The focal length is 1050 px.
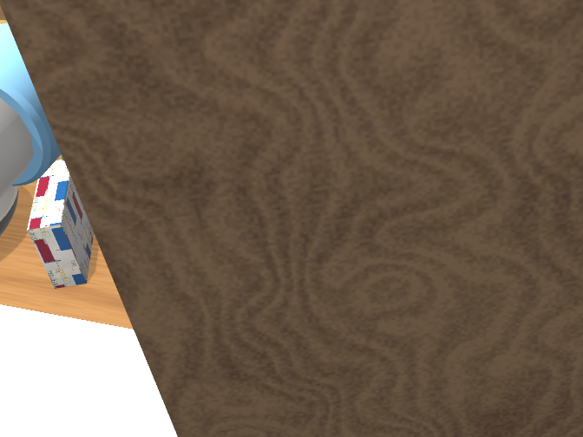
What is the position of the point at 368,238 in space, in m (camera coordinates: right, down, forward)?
(0.019, 0.005, 0.262)

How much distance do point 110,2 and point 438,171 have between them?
86 mm

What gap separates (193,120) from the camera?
23.6cm

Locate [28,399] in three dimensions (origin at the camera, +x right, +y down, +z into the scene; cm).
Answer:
(-20.5, 14.1, 82.1)

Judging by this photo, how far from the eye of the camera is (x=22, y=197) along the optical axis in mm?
1016

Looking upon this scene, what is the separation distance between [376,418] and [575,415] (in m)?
0.061

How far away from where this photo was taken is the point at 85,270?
0.910 meters

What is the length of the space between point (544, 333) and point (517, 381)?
0.069ft

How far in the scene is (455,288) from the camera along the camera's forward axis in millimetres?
276

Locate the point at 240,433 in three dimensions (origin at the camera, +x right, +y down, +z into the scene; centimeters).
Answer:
(-1.5, 6.4, 31.2)

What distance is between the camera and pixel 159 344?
284mm

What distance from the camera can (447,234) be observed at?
263mm

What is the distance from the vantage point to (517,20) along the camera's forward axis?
0.731 ft

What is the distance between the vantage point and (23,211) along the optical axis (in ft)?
3.279

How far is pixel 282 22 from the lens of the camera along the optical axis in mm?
220
